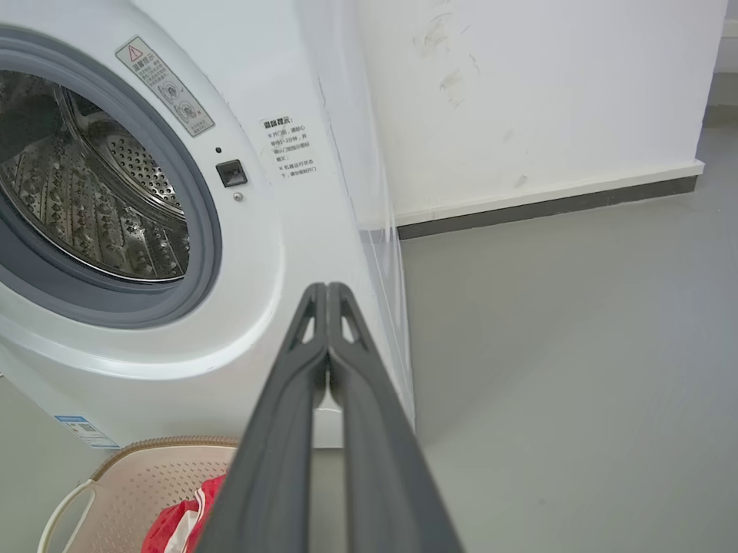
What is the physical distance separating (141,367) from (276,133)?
0.41m

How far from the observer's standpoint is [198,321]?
0.45m

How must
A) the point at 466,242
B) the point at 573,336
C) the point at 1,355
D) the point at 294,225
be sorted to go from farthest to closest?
the point at 466,242 → the point at 573,336 → the point at 1,355 → the point at 294,225

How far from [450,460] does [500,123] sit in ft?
2.27

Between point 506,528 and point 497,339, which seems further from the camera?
point 497,339

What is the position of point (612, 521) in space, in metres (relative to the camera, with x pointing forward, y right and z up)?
(0.483, 0.294, -0.298)

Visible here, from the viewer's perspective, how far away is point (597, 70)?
2.580ft

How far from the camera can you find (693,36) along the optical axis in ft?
2.43

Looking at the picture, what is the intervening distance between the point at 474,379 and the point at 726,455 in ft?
1.07

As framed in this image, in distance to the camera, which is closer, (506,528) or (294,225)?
(294,225)

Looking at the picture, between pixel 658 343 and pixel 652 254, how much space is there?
24.1 centimetres

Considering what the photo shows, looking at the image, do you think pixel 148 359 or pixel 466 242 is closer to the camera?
pixel 148 359

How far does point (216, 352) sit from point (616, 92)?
91.0cm

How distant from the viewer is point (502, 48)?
768 mm

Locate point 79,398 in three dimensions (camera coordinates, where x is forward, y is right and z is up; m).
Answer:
(0.543, -0.457, -0.194)

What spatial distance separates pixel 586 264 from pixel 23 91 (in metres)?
1.07

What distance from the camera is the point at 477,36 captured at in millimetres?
756

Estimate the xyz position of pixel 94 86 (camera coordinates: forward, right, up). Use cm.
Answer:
(27.7, -22.2, 15.5)

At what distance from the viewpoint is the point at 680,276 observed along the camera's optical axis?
2.486 ft

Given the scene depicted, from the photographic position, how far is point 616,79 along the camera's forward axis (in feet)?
2.61

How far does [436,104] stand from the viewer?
0.84m

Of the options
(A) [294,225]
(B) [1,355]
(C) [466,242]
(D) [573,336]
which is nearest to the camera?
(A) [294,225]

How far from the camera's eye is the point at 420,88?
2.693 ft
